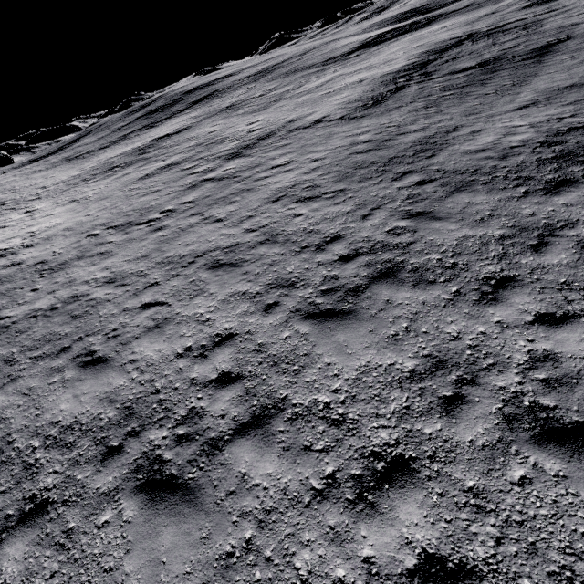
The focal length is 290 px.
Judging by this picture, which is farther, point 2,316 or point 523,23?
point 523,23

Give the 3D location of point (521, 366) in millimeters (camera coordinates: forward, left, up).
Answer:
(4461, -3506, -1136)

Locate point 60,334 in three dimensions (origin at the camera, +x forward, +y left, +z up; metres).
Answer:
(8.45, 6.69, -1.23)

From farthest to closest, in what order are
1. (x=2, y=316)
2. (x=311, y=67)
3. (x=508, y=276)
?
(x=311, y=67) → (x=2, y=316) → (x=508, y=276)

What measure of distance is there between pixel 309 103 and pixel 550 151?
61.4 ft

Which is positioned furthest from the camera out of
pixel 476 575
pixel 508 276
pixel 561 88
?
pixel 561 88

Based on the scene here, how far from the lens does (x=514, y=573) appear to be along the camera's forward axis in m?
3.02

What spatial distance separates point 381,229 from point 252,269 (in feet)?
12.3

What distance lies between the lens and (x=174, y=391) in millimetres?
5887

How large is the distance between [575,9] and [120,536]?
33131 mm

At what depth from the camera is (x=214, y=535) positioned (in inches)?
155

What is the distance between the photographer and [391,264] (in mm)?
6871

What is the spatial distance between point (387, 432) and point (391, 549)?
52.3 inches

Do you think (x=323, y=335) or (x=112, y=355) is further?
(x=112, y=355)

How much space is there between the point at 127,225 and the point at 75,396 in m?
10.1

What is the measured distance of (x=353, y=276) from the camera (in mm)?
6934

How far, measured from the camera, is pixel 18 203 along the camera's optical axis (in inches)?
1128

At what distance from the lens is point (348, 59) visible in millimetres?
34344

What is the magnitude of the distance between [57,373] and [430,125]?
1588cm

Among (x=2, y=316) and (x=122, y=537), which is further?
(x=2, y=316)

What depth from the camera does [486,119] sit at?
11.5m

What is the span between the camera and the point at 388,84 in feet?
63.7

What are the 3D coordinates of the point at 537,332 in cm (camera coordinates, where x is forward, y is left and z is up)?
(477, -400, -66)
